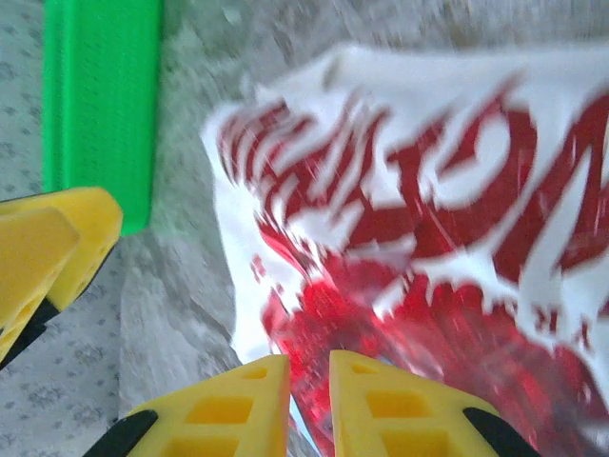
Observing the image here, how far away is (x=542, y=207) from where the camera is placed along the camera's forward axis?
0.298 ft

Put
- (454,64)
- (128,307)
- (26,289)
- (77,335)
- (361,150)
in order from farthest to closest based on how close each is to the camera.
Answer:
(77,335), (128,307), (454,64), (361,150), (26,289)

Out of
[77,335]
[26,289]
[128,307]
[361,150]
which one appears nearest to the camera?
[26,289]

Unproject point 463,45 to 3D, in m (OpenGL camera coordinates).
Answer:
(0.068, 0.079, -0.159)

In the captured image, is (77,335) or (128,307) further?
(77,335)

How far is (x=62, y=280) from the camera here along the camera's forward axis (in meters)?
0.169

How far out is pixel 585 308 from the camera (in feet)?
0.287

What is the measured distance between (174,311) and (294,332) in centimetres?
27.5

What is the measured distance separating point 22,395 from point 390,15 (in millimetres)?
750

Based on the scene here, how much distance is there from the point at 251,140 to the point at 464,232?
4.48 inches

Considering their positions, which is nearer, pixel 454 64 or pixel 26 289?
pixel 26 289

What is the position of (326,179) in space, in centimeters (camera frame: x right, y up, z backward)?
(0.8, 2.0, -14.9)

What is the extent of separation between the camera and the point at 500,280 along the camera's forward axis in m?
0.099

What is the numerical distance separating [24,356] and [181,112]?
0.498 metres

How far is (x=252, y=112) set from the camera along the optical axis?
0.194 meters

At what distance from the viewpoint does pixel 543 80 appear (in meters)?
0.135

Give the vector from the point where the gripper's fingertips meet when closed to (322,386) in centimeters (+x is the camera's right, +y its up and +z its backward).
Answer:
(0.7, -4.0, -8.4)

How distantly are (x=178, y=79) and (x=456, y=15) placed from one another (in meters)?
0.328

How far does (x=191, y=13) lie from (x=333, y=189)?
336 mm

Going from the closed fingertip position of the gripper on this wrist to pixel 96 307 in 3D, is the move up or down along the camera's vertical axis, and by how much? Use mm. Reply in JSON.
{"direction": "down", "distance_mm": 103}

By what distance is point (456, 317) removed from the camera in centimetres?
11.2

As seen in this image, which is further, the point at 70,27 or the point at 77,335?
the point at 77,335

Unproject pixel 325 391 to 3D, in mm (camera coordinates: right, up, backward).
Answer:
(10, -77, -175)

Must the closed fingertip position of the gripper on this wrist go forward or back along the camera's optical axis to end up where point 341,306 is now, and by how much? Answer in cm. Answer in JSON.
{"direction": "forward", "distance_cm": 5.9}

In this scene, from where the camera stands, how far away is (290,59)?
0.251 meters

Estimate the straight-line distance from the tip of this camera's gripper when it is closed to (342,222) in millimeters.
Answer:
61

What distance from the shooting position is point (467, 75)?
0.515ft
